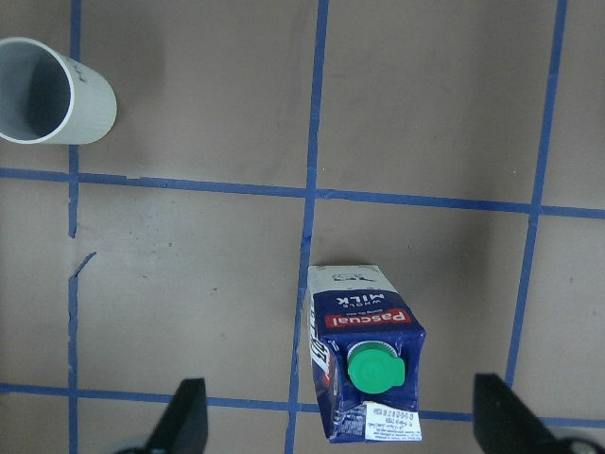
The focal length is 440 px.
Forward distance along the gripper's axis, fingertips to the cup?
295 millimetres
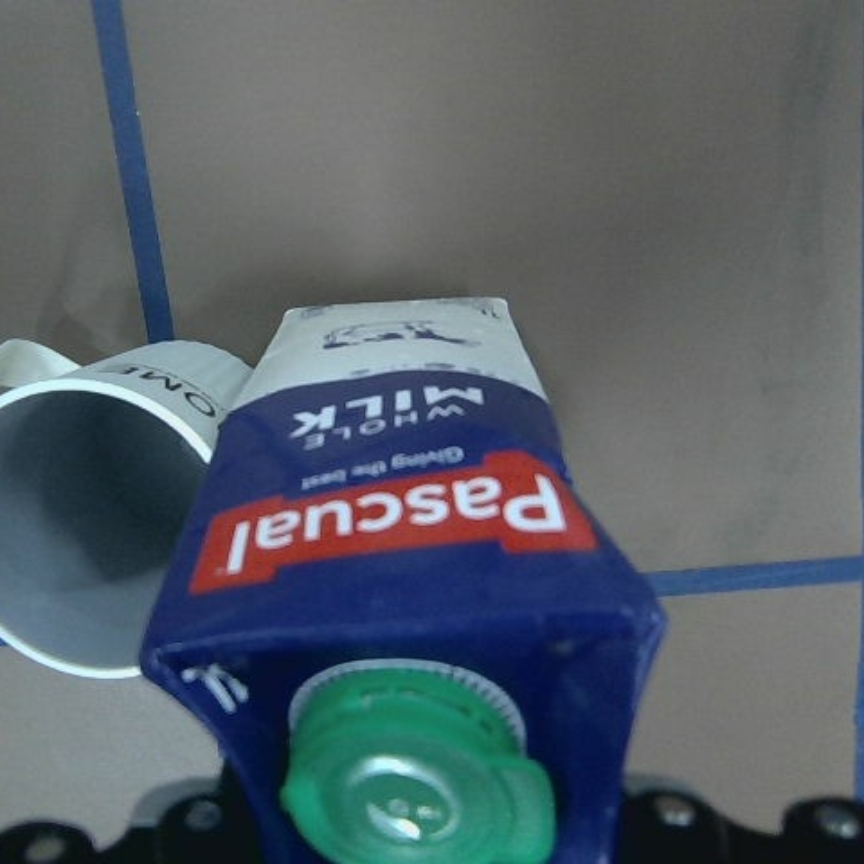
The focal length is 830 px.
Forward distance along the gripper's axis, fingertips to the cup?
127 millimetres
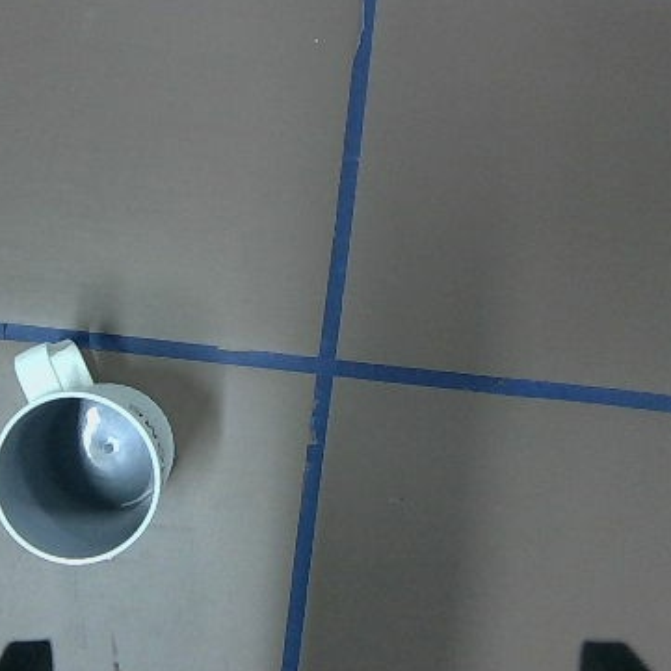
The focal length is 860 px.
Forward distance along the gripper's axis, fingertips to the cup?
341 millimetres
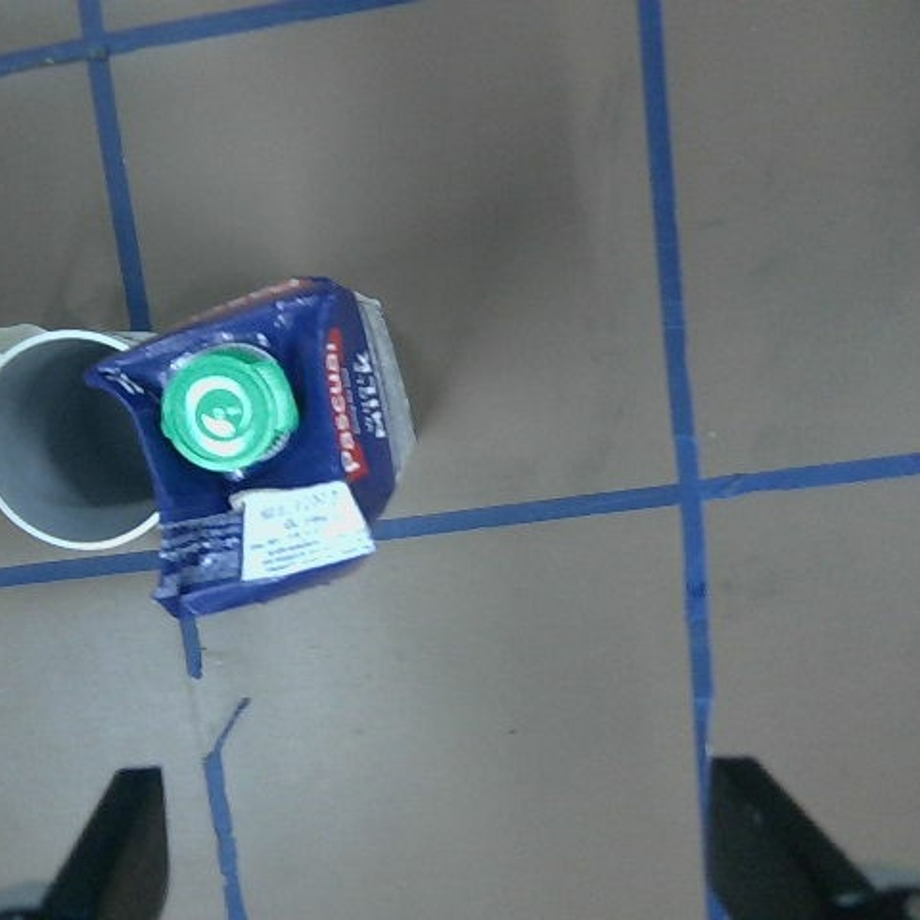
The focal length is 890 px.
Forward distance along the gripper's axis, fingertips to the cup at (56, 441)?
230 millimetres
